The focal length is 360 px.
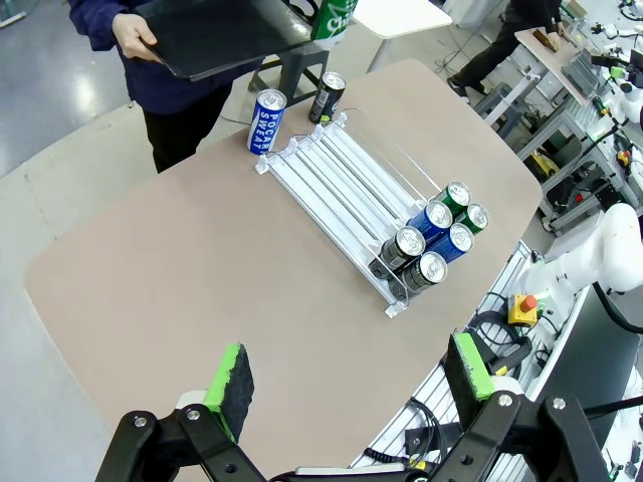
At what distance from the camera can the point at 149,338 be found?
19.82 inches

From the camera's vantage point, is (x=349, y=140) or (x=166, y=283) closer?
(x=166, y=283)

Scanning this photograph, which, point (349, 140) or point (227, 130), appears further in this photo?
point (227, 130)

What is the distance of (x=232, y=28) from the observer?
0.582 m

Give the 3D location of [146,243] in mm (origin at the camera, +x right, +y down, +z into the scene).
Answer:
(-290, -4, 559)

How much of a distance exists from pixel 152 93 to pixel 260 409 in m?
0.719

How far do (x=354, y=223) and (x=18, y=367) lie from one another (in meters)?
1.432

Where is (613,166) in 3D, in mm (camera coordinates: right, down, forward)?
(1760, -478, 1634)

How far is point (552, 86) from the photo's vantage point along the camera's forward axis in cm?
288.1

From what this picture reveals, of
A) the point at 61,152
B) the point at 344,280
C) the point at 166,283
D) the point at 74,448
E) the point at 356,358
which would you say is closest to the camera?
the point at 166,283

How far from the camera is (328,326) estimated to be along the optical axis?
59.9cm

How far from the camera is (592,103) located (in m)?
1.821

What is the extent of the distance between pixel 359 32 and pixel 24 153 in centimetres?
248.9

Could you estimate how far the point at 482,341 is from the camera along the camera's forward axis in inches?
33.04

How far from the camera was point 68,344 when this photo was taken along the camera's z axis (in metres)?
0.456

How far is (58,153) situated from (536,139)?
8.627 feet

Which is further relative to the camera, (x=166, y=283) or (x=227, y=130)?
(x=227, y=130)

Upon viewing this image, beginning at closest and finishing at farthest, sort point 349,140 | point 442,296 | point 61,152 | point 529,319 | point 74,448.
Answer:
point 442,296, point 349,140, point 529,319, point 74,448, point 61,152

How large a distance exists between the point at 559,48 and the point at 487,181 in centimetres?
185.9

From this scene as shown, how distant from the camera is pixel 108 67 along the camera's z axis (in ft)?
5.708

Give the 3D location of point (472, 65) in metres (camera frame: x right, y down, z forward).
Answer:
(1.098, -1.297, 2.239)

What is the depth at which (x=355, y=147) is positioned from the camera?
769 millimetres

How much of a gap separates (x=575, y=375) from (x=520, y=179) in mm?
600
